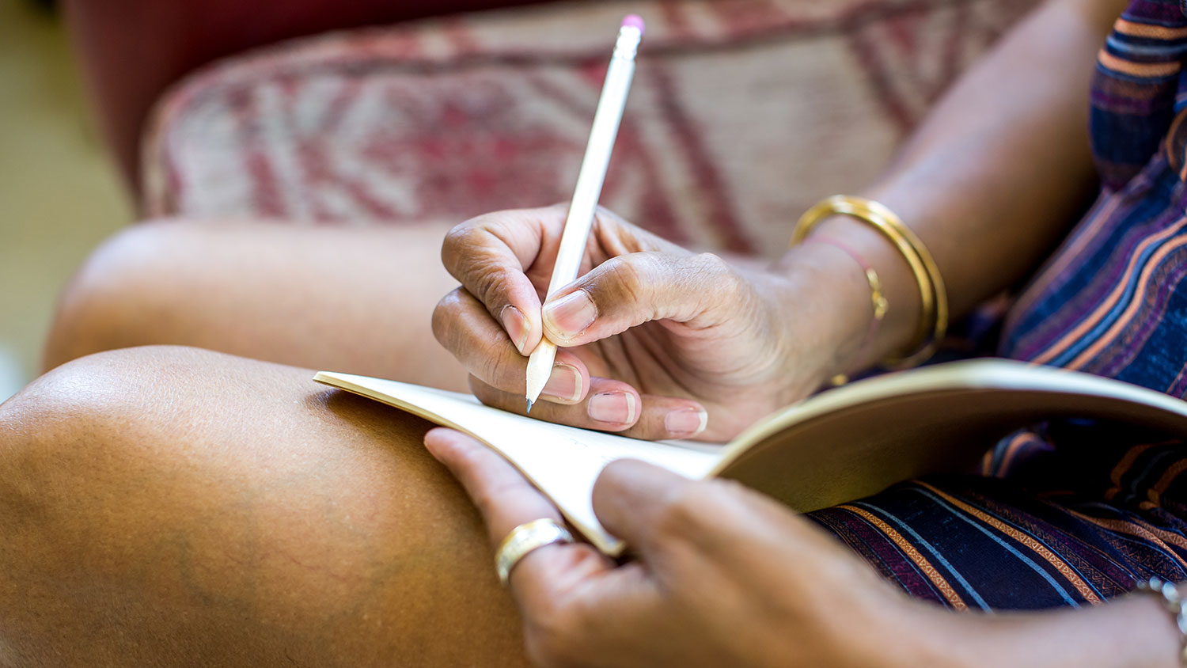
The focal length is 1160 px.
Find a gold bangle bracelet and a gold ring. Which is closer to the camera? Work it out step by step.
Gold bangle bracelet: at (908, 253), depth ≈ 45.4 cm
Gold ring: at (527, 544), depth ≈ 29.5 cm
Compare the depths: 29.5 < 45.4
Answer: gold ring
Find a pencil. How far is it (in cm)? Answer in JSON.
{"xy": [588, 189], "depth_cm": 37.4}
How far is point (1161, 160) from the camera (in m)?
0.397
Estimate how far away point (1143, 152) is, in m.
0.402
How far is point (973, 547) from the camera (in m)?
0.331
